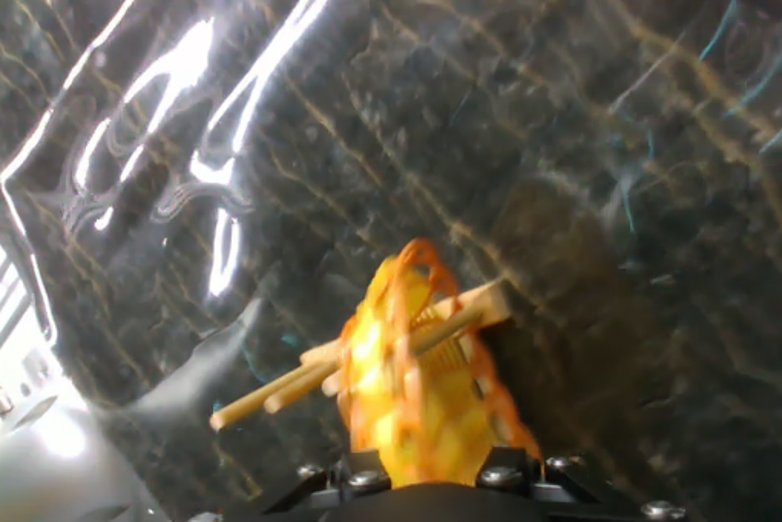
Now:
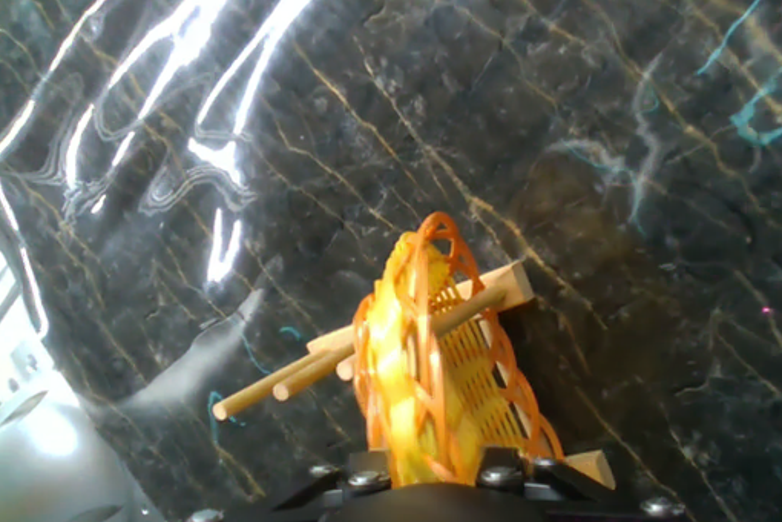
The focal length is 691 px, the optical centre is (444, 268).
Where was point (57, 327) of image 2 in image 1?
[66, 336]
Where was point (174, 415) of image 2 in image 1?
[177, 420]
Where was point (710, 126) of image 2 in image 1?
[666, 163]
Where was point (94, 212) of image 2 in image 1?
[100, 229]
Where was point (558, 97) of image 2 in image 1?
[528, 133]
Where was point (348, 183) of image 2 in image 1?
[338, 207]
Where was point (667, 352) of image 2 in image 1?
[632, 369]
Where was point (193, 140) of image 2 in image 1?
[194, 164]
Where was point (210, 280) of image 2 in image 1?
[210, 294]
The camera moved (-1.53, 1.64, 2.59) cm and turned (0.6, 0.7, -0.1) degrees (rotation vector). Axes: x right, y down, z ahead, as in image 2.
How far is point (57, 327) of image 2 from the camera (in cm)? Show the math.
In image 1: (66, 336)
Lens distortion: small
Corrected for the turn = (66, 336) rotated by (-0.6, -0.7, 0.1) degrees = (54, 343)
Parallax in y = 343 - 327 = 16 px
Pixels from centre = 343 - 268 = 75 px
Depth = (focal length · move down - pixels from centre · move ahead) / parallax = (691 · 1.64 - 75 · 2.59) / 16 = (1133.24 - 194.25) / 16 = 938.99 / 16 = 58.7 cm
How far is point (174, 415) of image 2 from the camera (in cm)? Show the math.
In image 1: (177, 420)
Lens distortion: small
Corrected for the turn = (177, 420) rotated by (-0.6, -0.7, 0.1) degrees = (166, 428)
Parallax in y = 428 - 415 = 13 px
Pixels from centre = 428 - 268 = 160 px
Depth = (focal length · move down - pixels from centre · move ahead) / parallax = (691 · 1.64 - 160 · 2.59) / 13 = (1133.24 - 414.4) / 13 = 718.84 / 13 = 55.3 cm
